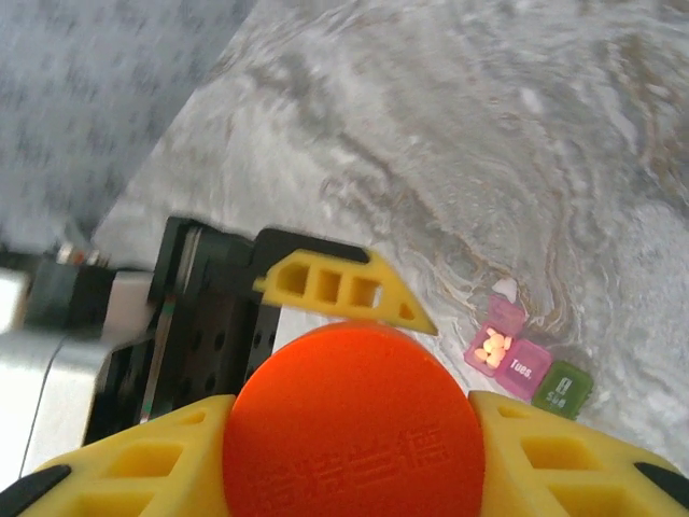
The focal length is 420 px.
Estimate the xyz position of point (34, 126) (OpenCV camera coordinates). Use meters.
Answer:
(-0.424, -0.181, 0.567)

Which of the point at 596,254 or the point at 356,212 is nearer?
the point at 596,254

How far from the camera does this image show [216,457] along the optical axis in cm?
6.6

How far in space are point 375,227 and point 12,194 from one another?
1.764 ft

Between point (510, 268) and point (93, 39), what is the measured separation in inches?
23.66

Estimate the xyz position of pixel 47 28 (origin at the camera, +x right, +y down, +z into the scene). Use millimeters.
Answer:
(-372, -288, 520)

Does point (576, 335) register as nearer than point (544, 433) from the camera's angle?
No

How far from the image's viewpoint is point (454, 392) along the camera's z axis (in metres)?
0.075

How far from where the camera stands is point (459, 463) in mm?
67

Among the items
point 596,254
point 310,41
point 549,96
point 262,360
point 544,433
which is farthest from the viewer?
point 310,41

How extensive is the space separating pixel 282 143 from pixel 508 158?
0.868 feet

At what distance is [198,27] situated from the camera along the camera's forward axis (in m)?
0.638

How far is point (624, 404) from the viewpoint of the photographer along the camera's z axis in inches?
11.77

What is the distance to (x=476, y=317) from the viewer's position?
36.1 centimetres

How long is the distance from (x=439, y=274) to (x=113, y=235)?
487 mm

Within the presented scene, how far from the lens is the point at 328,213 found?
455 mm

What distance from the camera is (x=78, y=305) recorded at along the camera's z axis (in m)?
0.094

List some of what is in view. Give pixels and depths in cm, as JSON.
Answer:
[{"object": "containers", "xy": [524, 365], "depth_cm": 31.3}]
